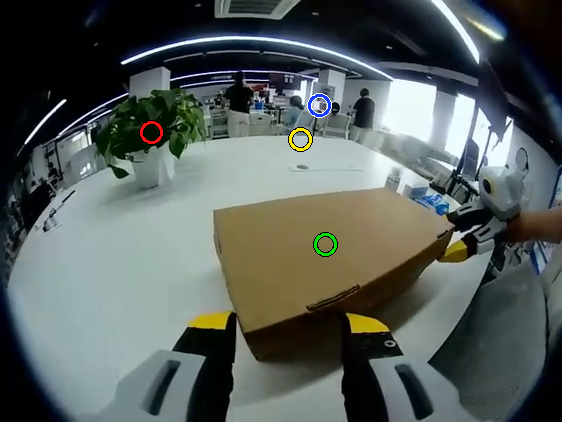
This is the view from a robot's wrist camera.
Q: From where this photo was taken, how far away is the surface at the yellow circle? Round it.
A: 100 cm
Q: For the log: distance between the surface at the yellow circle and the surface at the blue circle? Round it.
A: 288 cm
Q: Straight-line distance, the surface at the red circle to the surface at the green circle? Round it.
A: 48 cm
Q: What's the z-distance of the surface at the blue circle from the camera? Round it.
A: 308 cm
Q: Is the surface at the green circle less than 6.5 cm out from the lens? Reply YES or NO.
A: NO
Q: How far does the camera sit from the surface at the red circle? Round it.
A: 32 cm
